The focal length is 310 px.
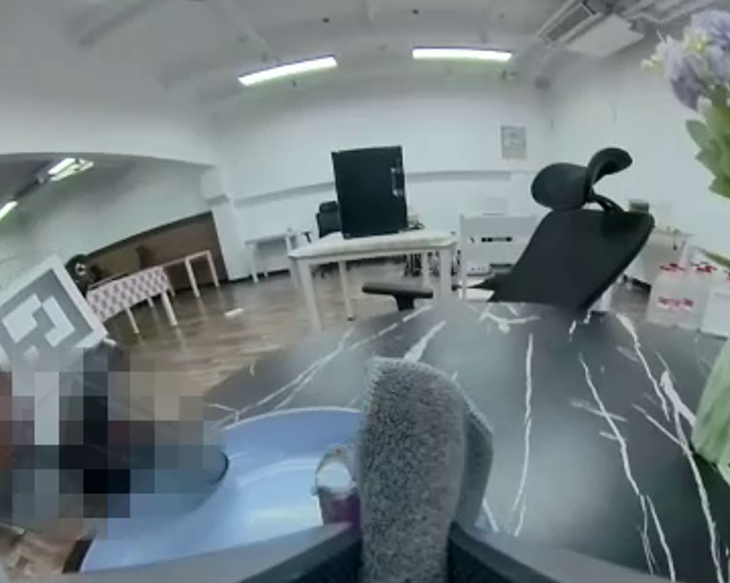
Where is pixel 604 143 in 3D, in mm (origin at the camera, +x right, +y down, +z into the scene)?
(2949, -2126, 3247)

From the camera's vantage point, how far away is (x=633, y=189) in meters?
2.785

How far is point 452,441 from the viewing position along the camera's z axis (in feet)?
0.304

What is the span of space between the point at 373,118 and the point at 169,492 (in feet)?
18.182

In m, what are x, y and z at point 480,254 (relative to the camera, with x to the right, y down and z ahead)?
(0.569, -0.199, 1.488)

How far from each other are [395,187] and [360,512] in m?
1.820

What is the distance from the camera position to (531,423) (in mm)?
221

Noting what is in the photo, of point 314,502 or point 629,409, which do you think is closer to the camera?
point 314,502

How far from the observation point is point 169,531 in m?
0.158

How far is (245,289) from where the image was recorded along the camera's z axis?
16.453ft

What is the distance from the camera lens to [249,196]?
5311 millimetres

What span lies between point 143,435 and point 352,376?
0.738ft

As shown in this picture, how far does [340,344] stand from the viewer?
0.444 m

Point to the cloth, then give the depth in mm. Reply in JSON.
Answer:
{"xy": [403, 569], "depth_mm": 71}

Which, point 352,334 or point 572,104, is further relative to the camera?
point 572,104

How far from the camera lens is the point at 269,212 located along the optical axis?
538.7cm

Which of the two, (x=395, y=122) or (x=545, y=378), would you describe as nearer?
(x=545, y=378)

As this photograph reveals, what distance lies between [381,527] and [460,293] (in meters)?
1.642

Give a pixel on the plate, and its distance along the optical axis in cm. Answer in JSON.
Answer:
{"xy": [222, 478], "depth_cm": 20.3}
